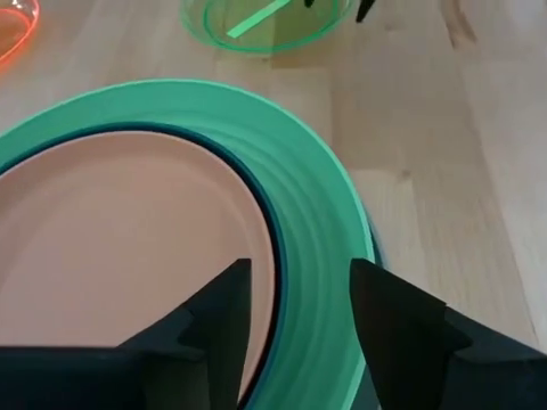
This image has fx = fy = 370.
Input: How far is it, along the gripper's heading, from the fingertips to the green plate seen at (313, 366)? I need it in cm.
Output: About 2.5cm
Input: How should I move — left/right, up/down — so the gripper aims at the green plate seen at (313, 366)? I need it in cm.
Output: 1.0cm to the right and 5.9cm down
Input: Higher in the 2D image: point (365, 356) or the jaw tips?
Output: The jaw tips
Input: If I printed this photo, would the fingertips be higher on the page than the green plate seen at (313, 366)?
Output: Yes
